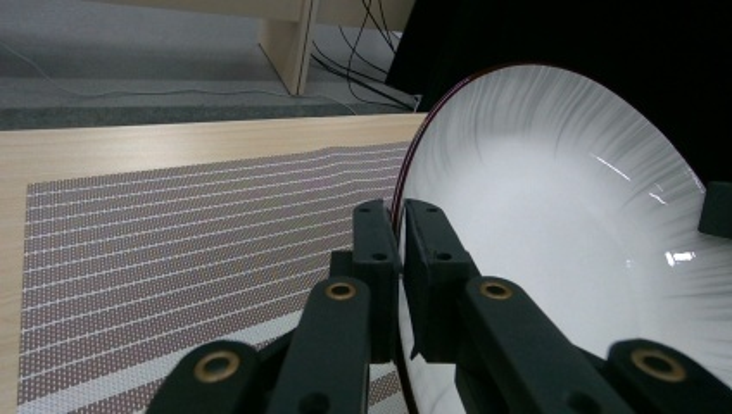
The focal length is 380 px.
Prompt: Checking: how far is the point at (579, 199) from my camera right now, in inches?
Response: 7.4

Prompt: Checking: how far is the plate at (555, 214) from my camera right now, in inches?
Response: 7.2

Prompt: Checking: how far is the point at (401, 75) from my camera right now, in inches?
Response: 61.8

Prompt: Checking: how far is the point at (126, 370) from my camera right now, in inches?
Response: 7.5

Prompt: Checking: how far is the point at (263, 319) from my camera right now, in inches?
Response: 8.9

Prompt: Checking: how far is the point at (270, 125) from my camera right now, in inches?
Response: 14.7

